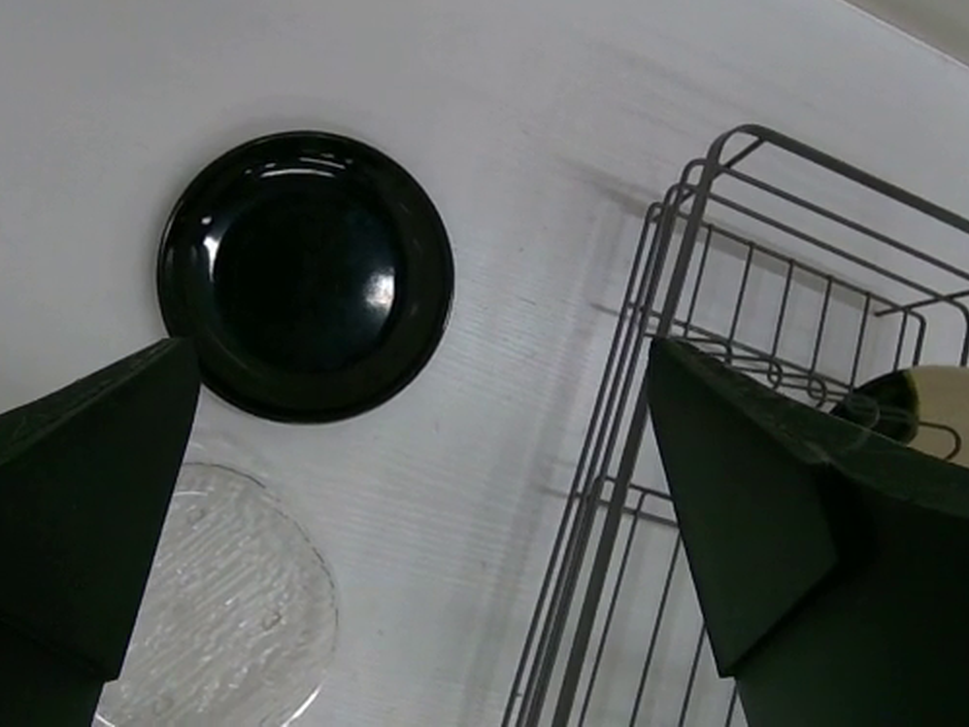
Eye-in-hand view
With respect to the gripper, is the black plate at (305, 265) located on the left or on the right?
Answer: left
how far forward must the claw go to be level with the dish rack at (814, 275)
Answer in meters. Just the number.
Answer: 0.227
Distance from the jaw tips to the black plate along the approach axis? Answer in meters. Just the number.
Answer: 0.171
